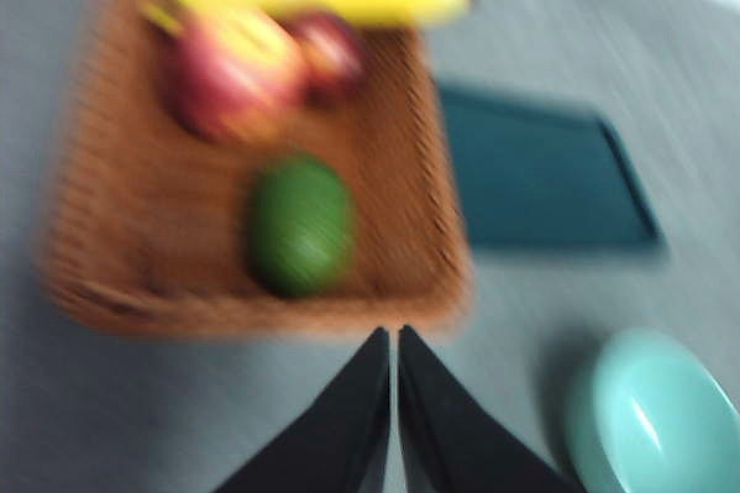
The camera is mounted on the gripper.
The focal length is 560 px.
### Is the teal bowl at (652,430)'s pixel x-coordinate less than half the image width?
No

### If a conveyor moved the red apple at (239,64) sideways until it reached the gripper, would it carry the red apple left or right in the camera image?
Right

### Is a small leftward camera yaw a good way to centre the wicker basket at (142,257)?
Yes

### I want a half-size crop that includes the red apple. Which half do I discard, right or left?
Right

